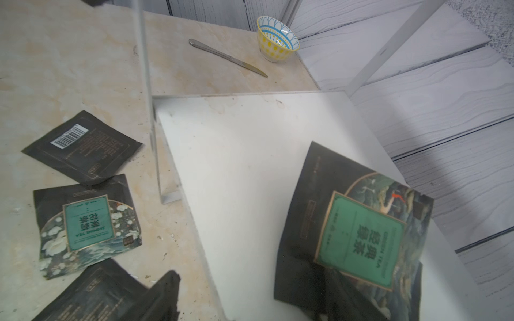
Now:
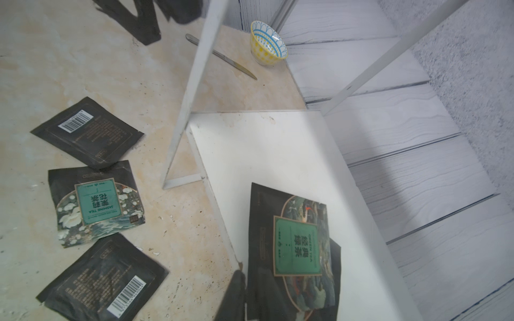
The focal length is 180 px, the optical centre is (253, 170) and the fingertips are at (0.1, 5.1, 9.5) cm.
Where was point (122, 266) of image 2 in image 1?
[112, 300]
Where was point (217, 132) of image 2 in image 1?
[199, 121]
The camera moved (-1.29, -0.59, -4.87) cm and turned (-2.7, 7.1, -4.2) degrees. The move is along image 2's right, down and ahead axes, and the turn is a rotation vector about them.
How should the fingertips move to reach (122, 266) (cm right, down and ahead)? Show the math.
In image 1: (112, 300)
Lens distortion: small
Corrected for the turn = (112, 300) rotated by (2.7, -7.1, 4.2) degrees = (68, 289)
Disparity in x = 68 - 122 = -54 px
Pixels from centre = 68 - 253 = -185 px
Depth = (focal length * move right - pixels from centre * move ahead) / disparity = (180 * (-1.29) - (-185) * (-4.87)) / (-54) = (-232.2 - 900.95) / (-54) = -1133.15 / (-54) = 21.0 cm
Right of the camera: about -15.3 cm
Down from the camera: about 10.3 cm
Offset = (right, down, depth) - fingertips = (-15.3, 10.3, 21.0) - (0.1, 5.1, 9.5) = (-15.4, 5.2, 11.5) cm
Between the fingers? no
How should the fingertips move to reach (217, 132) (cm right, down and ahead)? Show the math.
In image 1: (199, 121)
Lens distortion: small
Corrected for the turn = (199, 121) rotated by (2.7, -7.1, 4.2) degrees = (177, 104)
Disparity in x = 177 - 217 = -40 px
Pixels from centre = 177 - 253 = -76 px
Depth = (focal length * move right - pixels from centre * move ahead) / disparity = (180 * (-1.29) - (-76) * (-4.87)) / (-40) = (-232.2 - 370.12) / (-40) = -602.32 / (-40) = 15.1 cm
Right of the camera: about -3.0 cm
Down from the camera: about -3.0 cm
Offset = (right, down, depth) - fingertips = (-3.0, -3.0, 15.1) - (0.1, 5.1, 9.5) = (-3.1, -8.1, 5.6) cm
Between the fingers? no
